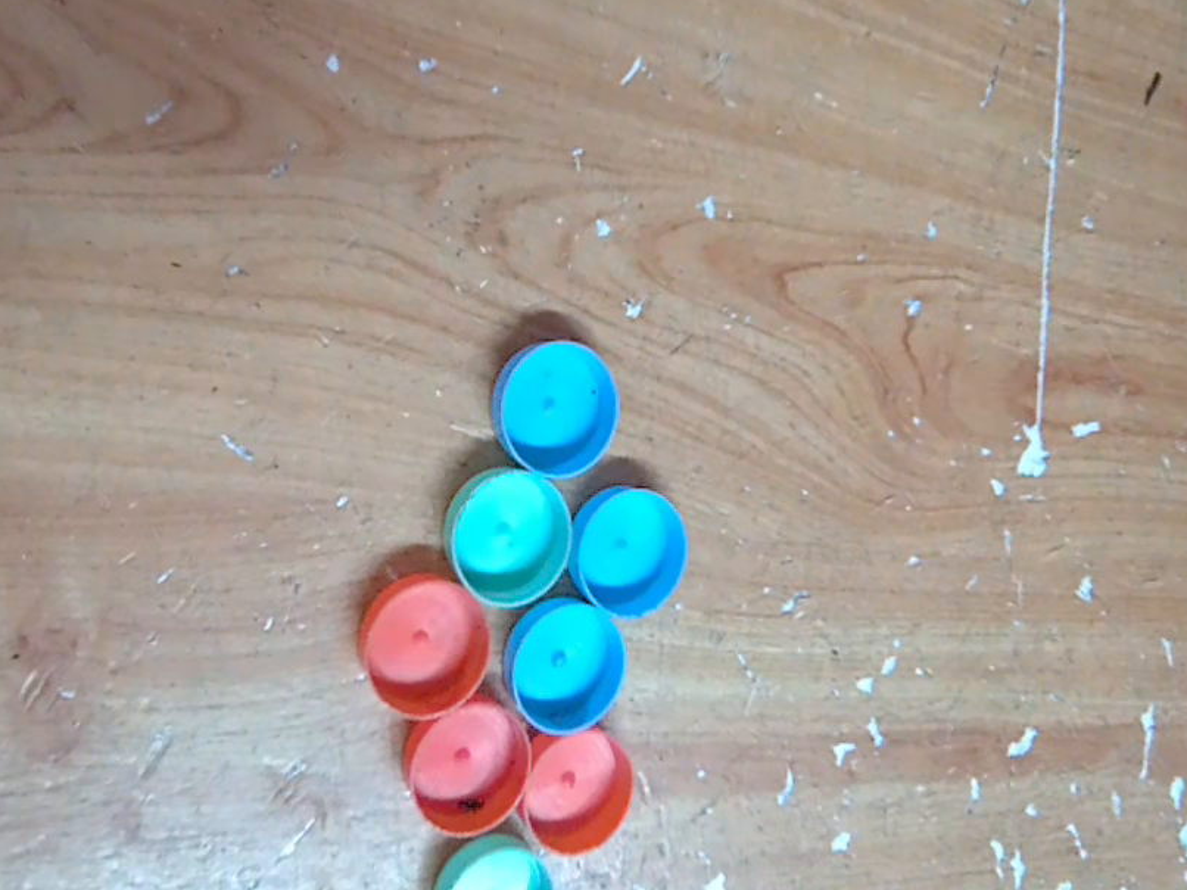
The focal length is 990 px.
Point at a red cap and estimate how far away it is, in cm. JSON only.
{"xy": [427, 634], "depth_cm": 20.4}
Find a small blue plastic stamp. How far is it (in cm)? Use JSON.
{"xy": [564, 659], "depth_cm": 21.7}
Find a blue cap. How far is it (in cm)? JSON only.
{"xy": [555, 395], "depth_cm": 20.9}
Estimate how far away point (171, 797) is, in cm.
19.0
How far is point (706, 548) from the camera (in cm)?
23.1
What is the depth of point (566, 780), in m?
0.220
